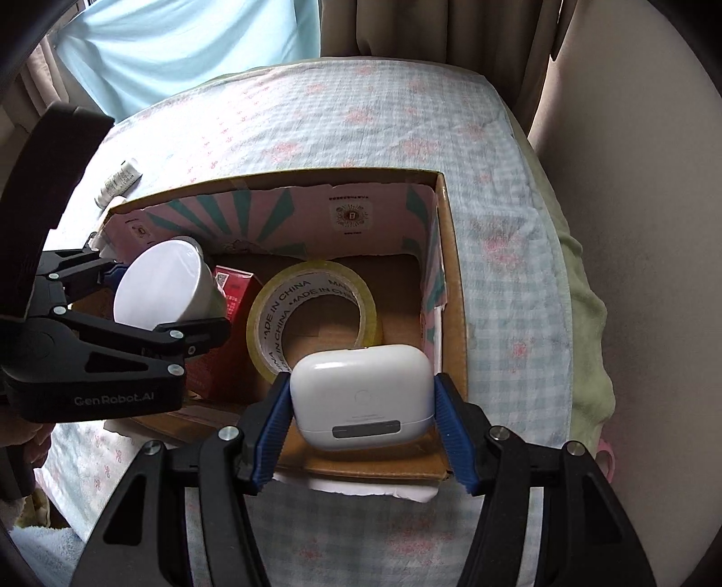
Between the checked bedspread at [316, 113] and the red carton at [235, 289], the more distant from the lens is the checked bedspread.
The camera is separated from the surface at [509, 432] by 0.070 metres.
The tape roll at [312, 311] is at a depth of 0.231 metres.
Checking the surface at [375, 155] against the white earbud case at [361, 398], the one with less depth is the white earbud case at [361, 398].
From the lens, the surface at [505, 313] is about 0.219 metres away.
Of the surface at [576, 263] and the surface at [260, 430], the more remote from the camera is the surface at [576, 263].
